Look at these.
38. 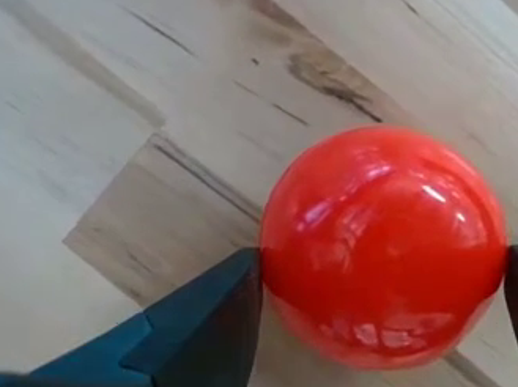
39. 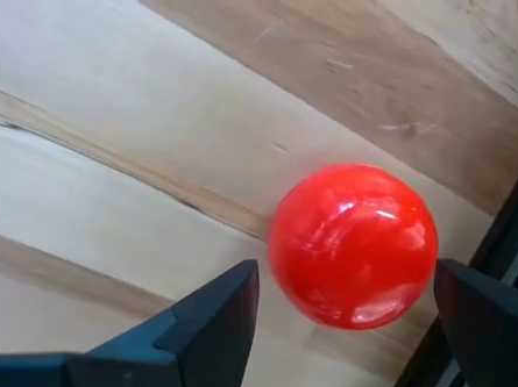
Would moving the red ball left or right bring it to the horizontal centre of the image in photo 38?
left
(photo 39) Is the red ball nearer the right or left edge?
right
